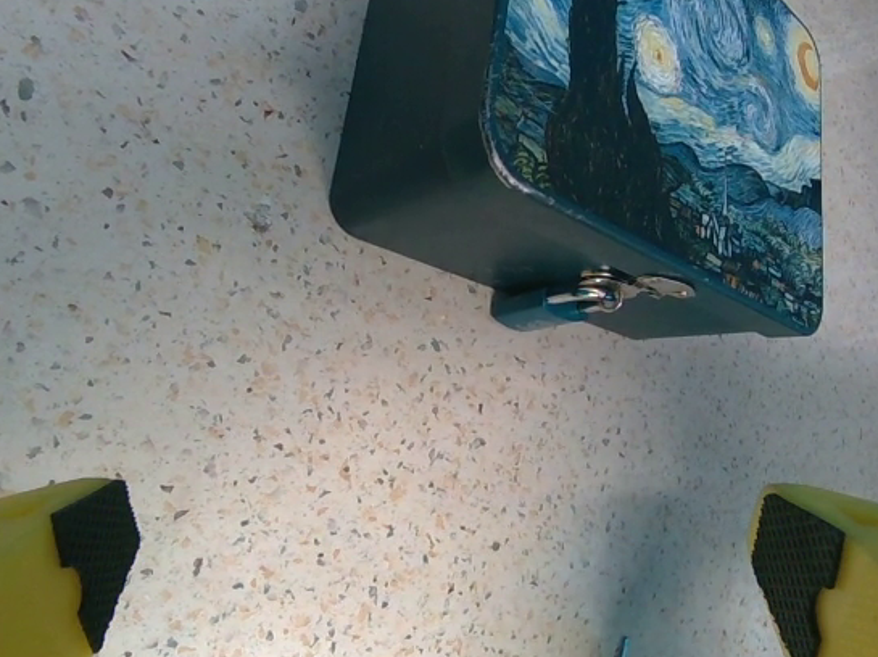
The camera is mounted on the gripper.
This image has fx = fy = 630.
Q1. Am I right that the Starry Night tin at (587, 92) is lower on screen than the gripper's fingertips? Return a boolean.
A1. False

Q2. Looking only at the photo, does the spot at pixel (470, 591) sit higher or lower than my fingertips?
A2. Lower

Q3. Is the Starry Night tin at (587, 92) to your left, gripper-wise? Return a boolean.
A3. False

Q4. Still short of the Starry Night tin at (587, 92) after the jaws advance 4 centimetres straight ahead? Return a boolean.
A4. True

